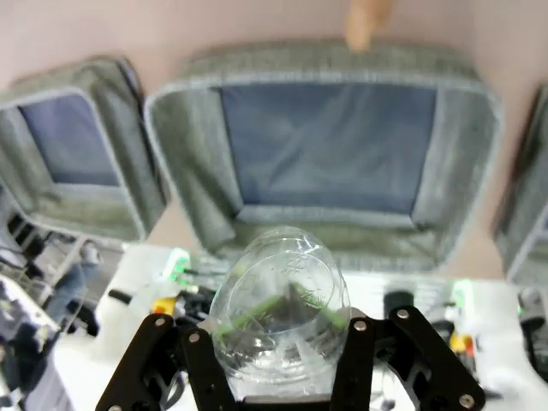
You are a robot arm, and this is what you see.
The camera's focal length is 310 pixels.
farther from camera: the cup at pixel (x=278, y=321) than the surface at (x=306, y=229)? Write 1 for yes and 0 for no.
0
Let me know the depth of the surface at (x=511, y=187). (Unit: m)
0.294 metres.
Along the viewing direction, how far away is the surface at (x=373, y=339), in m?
0.093 metres.
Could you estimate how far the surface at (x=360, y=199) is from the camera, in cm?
Close to 35.8 centimetres.
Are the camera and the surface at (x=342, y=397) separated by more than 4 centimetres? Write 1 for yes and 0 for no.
1
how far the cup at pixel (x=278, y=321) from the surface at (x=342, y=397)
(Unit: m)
Looks like 0.038 metres.
